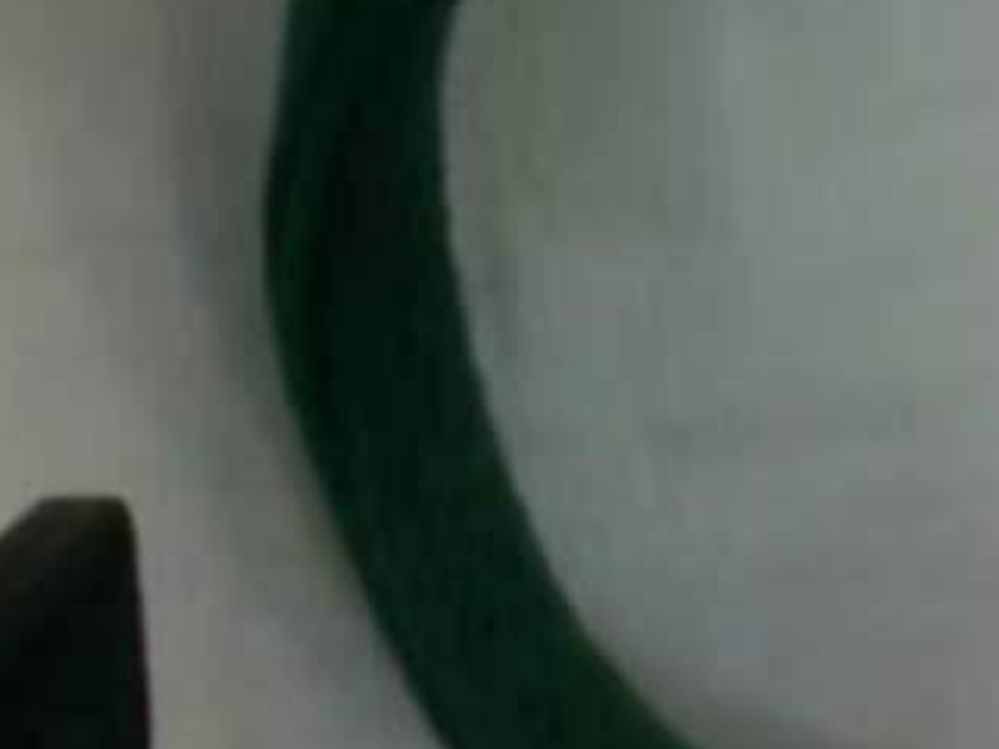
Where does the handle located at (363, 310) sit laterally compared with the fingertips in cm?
left: 2.2 centimetres
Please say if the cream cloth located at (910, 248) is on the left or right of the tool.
right
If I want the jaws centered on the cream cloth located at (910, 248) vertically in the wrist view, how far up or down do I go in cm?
up: 0.3 centimetres
